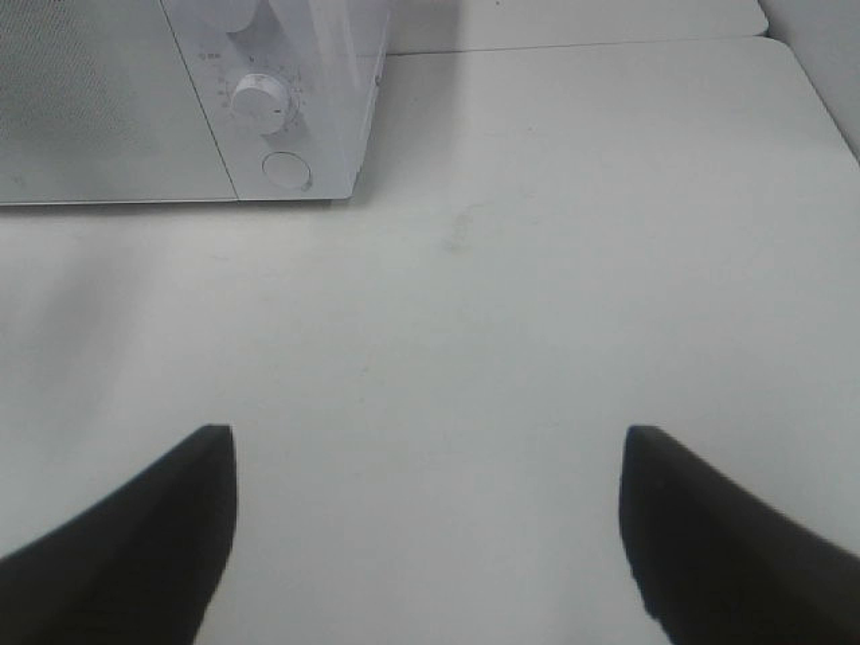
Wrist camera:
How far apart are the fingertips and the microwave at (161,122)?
44.5 centimetres
